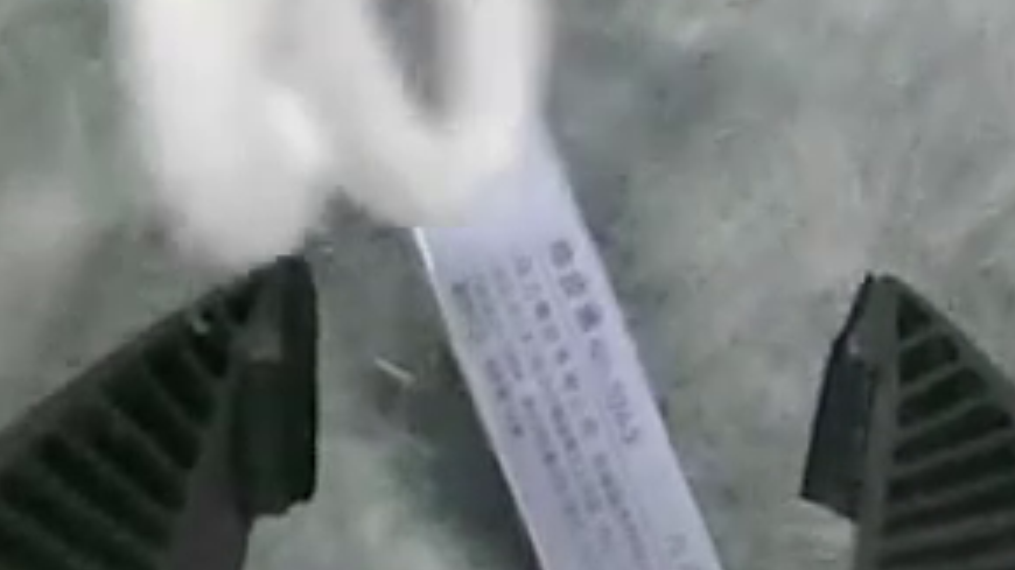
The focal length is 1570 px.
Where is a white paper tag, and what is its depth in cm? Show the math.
Location: (600, 526)
Endpoints: (508, 487), (662, 426)
Size in the image = sqrt((662 - 508)^2 + (487 - 426)^2) = 166 px
True size: about 1.6 cm
Depth = focal length * true size / size in the image = 1570 * 1.6 / 166 = 15.1 cm
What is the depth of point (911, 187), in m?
0.168
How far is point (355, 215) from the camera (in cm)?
16.2
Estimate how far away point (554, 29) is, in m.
0.165
